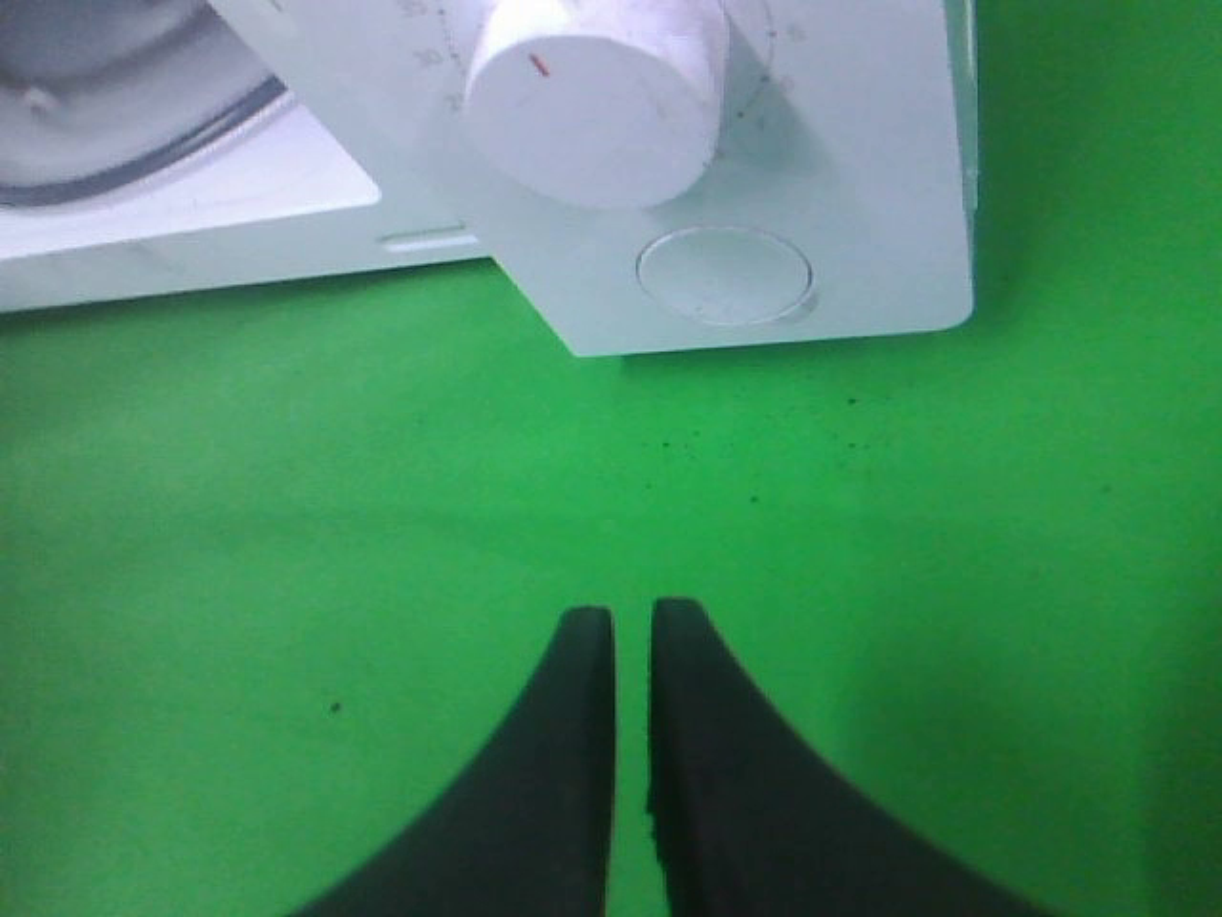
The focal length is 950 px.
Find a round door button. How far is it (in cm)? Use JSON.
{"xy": [724, 274], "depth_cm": 18.1}
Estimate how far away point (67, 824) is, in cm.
24.7
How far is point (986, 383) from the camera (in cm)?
21.8
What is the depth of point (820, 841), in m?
0.069
